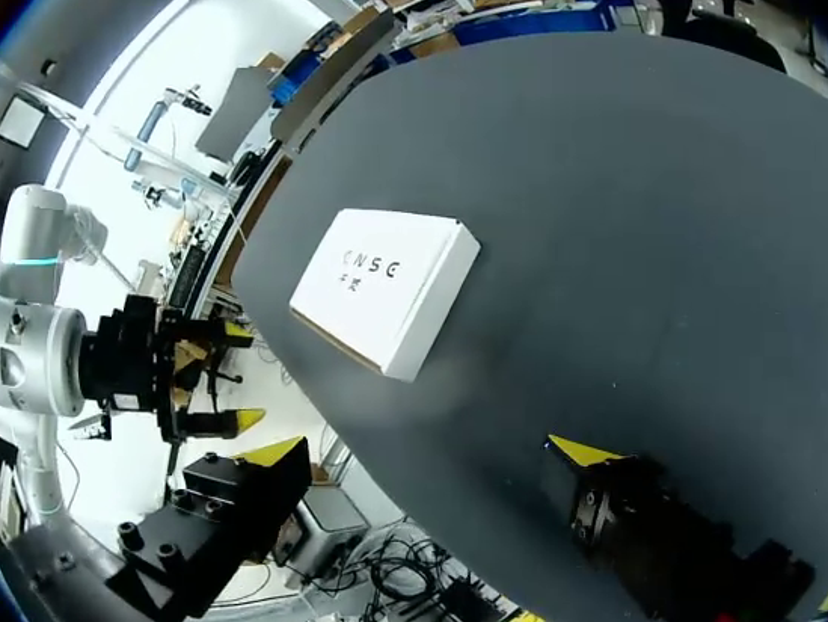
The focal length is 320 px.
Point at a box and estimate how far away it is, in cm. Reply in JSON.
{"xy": [386, 290], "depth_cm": 26.7}
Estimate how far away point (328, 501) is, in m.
1.008
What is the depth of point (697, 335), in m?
0.156
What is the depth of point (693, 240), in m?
0.169
